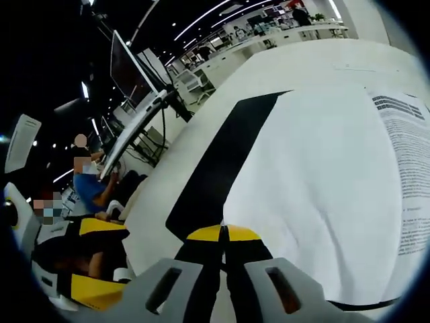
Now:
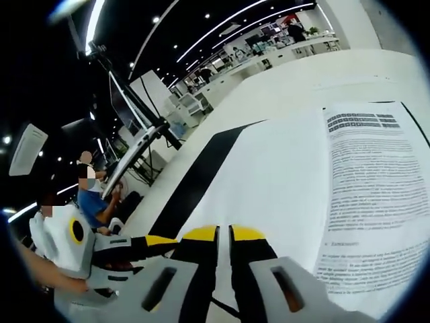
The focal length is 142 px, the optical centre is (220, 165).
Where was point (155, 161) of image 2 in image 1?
[155, 138]
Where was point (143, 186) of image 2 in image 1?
[142, 164]
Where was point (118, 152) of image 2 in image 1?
[115, 130]
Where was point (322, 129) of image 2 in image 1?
[370, 105]
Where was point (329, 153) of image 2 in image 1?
[385, 128]
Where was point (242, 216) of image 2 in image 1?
[323, 189]
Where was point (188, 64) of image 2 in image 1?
[186, 43]
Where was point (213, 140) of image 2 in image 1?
[240, 106]
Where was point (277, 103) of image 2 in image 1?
[309, 75]
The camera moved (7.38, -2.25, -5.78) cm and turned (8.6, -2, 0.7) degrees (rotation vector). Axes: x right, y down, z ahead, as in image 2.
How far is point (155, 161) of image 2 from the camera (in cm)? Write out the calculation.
In image 1: (155, 138)
Lens distortion: too large to triangulate
Depth ≈ 179.9 cm
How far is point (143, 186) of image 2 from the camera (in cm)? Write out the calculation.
In image 1: (142, 164)
Lens distortion: too large to triangulate
Depth ≈ 154.6 cm
